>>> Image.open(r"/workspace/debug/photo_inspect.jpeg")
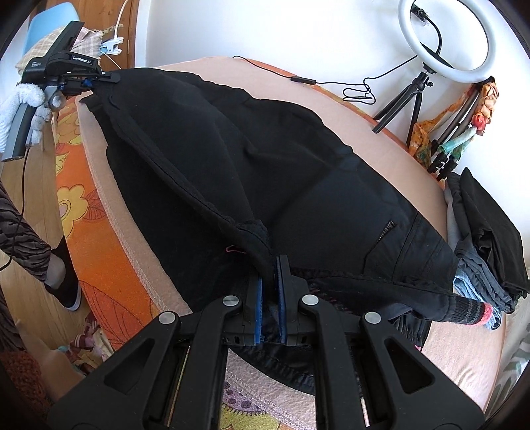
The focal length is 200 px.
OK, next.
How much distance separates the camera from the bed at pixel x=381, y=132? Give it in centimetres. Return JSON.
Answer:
{"value_cm": 40}
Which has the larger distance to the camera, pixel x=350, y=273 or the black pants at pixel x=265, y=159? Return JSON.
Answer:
{"value": "black pants at pixel x=265, y=159"}
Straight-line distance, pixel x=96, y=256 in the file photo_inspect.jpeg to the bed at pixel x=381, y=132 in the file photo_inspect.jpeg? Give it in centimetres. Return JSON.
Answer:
{"value_cm": 54}
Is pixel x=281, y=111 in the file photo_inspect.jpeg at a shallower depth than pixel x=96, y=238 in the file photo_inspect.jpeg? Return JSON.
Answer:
{"value": false}
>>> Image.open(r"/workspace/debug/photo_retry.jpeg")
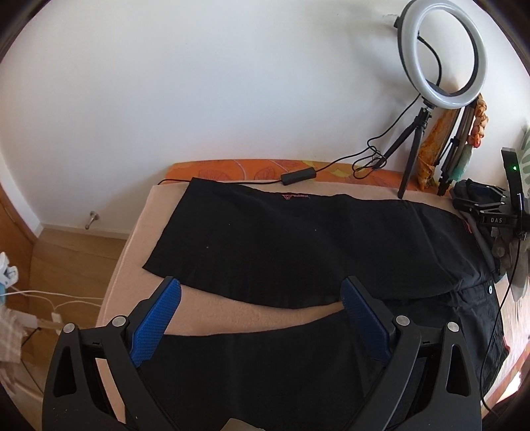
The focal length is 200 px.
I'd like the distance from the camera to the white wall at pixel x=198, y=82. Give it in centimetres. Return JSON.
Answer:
{"value_cm": 32}
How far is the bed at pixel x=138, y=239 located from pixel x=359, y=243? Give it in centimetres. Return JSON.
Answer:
{"value_cm": 35}
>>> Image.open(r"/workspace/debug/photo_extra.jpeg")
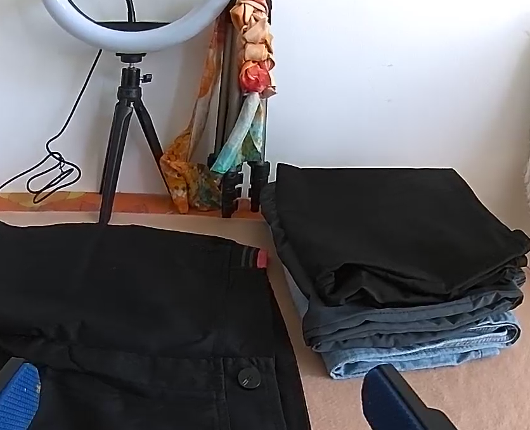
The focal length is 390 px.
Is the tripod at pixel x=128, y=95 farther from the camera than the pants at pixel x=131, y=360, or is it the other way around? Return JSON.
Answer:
{"value": "tripod"}
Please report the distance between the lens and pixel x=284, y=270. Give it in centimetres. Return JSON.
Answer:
{"value_cm": 43}
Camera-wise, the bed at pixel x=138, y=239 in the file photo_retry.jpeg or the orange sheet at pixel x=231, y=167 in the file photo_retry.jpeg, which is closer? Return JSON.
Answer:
{"value": "bed"}
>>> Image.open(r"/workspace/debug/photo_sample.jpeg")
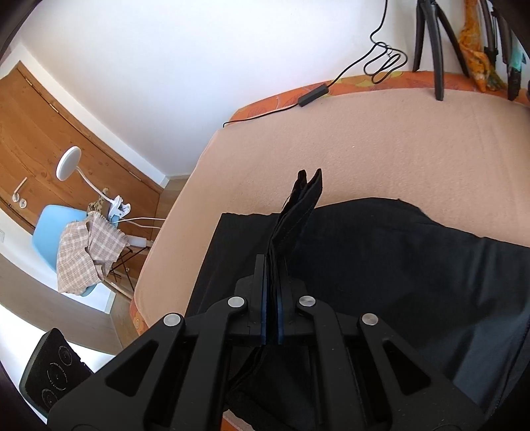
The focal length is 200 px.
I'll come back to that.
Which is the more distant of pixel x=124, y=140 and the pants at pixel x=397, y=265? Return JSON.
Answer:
{"value": "pixel x=124, y=140"}
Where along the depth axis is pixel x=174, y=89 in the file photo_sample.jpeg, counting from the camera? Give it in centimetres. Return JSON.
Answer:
{"value_cm": 55}
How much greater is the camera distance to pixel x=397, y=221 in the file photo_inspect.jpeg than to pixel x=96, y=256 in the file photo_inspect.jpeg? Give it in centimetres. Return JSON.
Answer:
{"value_cm": 7}
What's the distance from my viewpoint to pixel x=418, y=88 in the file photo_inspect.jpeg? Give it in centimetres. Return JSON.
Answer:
{"value_cm": 30}
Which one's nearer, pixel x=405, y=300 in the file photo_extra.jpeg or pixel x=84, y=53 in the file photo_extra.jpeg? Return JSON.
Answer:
{"value": "pixel x=405, y=300 in the file photo_extra.jpeg"}
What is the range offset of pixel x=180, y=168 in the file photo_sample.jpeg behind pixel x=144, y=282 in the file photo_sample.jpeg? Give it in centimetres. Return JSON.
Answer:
{"value_cm": 83}
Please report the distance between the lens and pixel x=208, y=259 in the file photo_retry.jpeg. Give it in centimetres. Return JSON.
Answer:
{"value_cm": 27}
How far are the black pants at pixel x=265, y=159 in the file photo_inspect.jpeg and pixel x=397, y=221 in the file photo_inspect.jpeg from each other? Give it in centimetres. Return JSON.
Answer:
{"value_cm": 15}
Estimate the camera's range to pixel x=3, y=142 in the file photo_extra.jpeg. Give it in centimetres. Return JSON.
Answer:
{"value_cm": 50}
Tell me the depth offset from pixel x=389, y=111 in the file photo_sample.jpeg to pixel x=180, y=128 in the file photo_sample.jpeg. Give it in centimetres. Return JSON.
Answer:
{"value_cm": 55}
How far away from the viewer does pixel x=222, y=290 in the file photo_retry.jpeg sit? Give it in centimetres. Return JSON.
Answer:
{"value_cm": 24}
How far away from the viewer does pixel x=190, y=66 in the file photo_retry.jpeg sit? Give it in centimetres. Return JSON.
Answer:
{"value_cm": 30}
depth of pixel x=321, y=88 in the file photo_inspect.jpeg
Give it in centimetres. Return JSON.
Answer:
{"value_cm": 49}
